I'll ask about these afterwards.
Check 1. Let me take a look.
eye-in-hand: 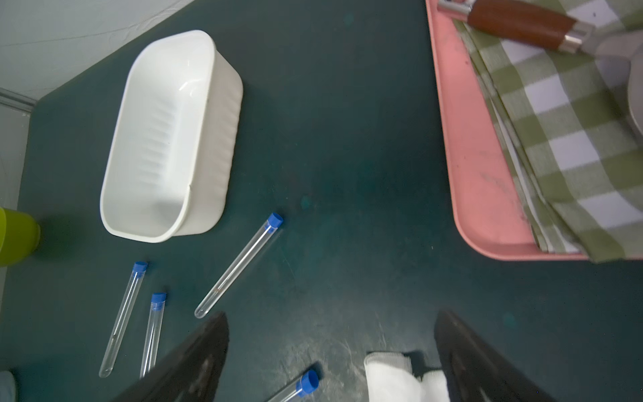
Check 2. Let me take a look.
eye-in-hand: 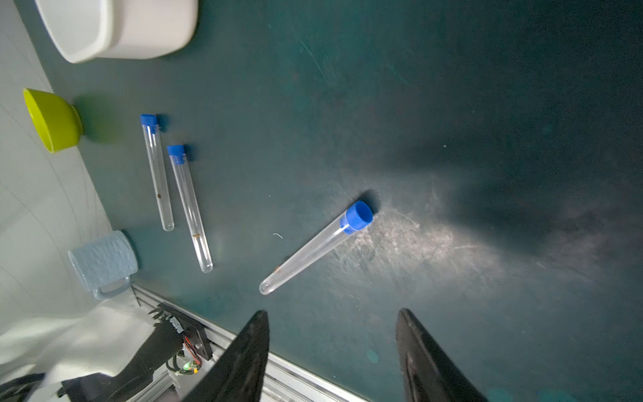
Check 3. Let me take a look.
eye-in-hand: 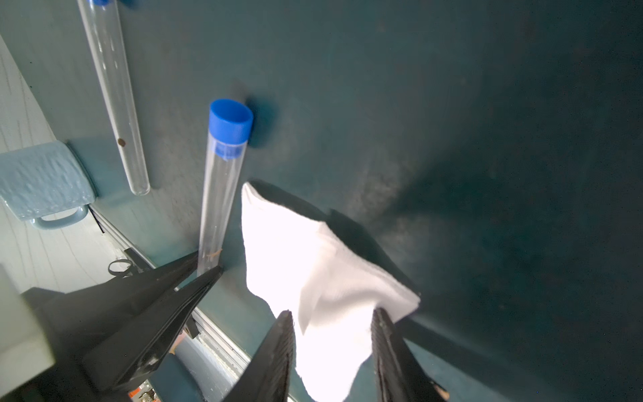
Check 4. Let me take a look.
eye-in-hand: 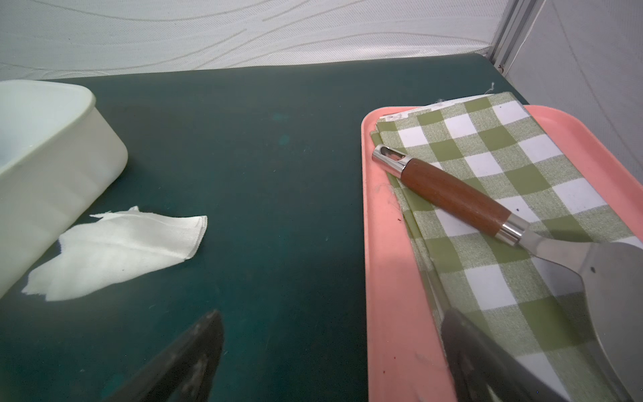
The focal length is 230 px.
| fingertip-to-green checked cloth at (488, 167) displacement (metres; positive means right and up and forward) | 0.150, 0.016, 0.142 |
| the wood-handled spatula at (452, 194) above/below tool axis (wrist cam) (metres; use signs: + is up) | 0.010 |
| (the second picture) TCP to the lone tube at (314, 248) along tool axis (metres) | 0.089 |
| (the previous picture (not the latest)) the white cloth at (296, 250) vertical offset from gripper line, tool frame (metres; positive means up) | 0.017 |
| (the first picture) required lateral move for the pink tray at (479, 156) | right |
